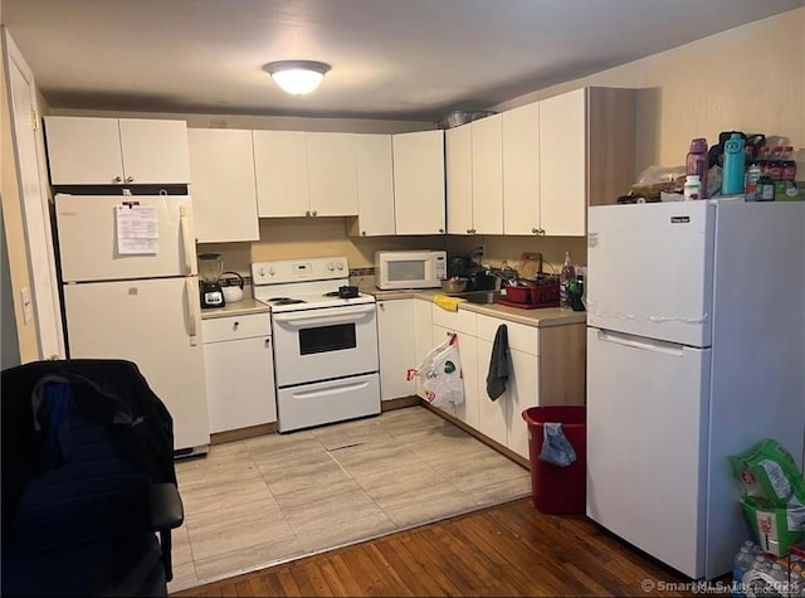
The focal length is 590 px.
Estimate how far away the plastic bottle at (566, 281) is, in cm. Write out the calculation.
Edges: (570, 253), (562, 304)
Actual span: about 31.1 cm
Apparent span = sqrt((570 - 562)^2 + (304 - 253)^2) = 52 px
Depth = focal length * actual span / apparent span = 590 * 31.1 / 52 = 352.9 cm
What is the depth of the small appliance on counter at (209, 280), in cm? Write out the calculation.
Edges: (209, 253), (213, 308)
Actual span: about 39.2 cm
Apparent span = sqrt((213 - 209)^2 + (308 - 253)^2) = 55 px
Depth = focal length * actual span / apparent span = 590 * 39.2 / 55 = 420.5 cm
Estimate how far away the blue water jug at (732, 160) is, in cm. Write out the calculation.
Edges: (736, 132), (732, 195)
Actual span: about 25.7 cm
Apparent span = sqrt((736 - 732)^2 + (195 - 132)^2) = 63 px
Depth = focal length * actual span / apparent span = 590 * 25.7 / 63 = 240.7 cm
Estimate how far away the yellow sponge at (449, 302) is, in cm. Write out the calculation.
Edges: (431, 300), (459, 305)
Actual span: about 19.2 cm
Apparent span = sqrt((459 - 431)^2 + (305 - 300)^2) = 28 px
Depth = focal length * actual span / apparent span = 590 * 19.2 / 28 = 404.6 cm
